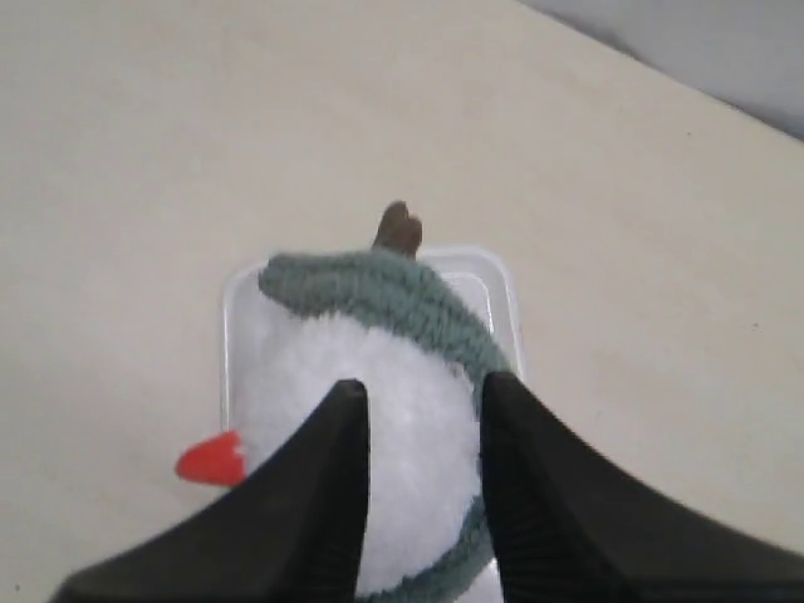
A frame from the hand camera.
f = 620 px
- What's the minimum gripper opening that fits around the orange nose?
- It measures about 1.7 cm.
- Please report the distance between the lens and the orange nose.
- I'd say 23.8 cm.
